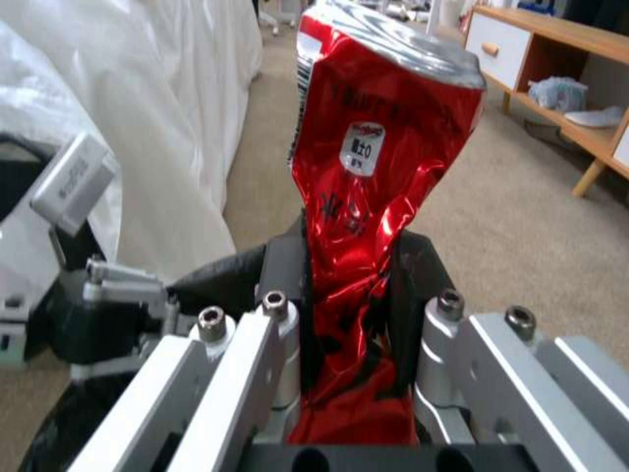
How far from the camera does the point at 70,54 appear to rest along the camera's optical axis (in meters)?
0.392

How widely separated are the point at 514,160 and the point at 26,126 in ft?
5.022

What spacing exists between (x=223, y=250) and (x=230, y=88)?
73.0cm

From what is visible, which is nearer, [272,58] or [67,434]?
[67,434]

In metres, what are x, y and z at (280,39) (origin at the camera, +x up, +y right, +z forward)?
(1.170, -0.275, 2.515)

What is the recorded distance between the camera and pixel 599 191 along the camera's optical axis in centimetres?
119.6

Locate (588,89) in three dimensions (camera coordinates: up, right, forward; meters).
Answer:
(0.461, 1.136, 1.320)

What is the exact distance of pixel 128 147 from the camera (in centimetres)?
45.1

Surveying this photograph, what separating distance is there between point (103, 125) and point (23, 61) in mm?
86

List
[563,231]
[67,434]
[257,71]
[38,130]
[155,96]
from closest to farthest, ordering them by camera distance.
[67,434] → [38,130] → [155,96] → [563,231] → [257,71]

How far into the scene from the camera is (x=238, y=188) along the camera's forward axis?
1.055 m

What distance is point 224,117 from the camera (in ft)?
3.523

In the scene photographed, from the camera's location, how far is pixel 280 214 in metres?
0.981

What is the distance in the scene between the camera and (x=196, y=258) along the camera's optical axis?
57.3 centimetres

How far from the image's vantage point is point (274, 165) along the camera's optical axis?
46.21 inches

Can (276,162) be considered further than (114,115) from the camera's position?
Yes

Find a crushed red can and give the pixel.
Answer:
(373, 196)

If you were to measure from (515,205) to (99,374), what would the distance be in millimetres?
1241
